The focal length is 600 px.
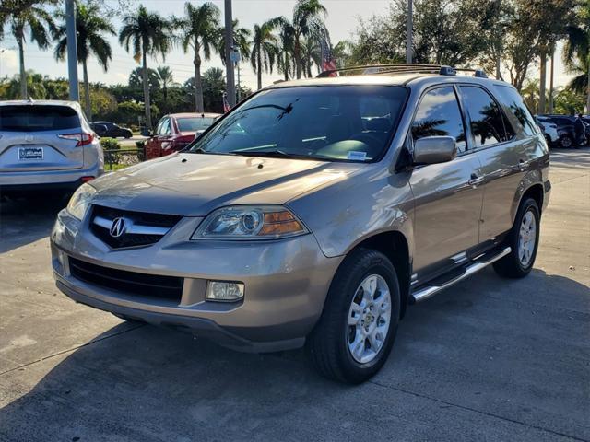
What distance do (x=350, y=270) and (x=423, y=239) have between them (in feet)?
3.01

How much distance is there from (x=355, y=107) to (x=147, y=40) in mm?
45288

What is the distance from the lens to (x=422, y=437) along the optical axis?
2984mm

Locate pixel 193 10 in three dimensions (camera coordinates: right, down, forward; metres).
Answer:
(-6.49, -13.43, 38.22)

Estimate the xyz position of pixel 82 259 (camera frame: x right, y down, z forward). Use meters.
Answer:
(-1.21, 0.22, 3.41)

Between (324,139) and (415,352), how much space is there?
157 cm

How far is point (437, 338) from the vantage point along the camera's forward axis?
4281mm

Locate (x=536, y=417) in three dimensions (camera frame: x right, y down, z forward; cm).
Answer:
(128, 104, 318)

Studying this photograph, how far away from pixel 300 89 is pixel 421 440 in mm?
2802

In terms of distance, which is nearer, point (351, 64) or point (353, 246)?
point (353, 246)

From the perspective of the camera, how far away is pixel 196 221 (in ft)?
10.2

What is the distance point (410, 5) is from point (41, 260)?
66.1ft

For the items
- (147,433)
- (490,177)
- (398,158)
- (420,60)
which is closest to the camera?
(147,433)

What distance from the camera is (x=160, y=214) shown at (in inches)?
125

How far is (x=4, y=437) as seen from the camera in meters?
2.96

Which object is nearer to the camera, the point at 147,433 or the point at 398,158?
the point at 147,433

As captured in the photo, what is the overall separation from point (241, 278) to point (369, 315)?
0.97m

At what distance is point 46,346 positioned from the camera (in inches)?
161

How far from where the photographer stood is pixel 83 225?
11.5 ft

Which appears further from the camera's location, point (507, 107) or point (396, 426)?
point (507, 107)

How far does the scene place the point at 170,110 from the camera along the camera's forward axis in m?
74.6

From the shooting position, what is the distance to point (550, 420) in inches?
124

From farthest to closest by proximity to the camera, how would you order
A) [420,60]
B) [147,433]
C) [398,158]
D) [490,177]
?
1. [420,60]
2. [490,177]
3. [398,158]
4. [147,433]
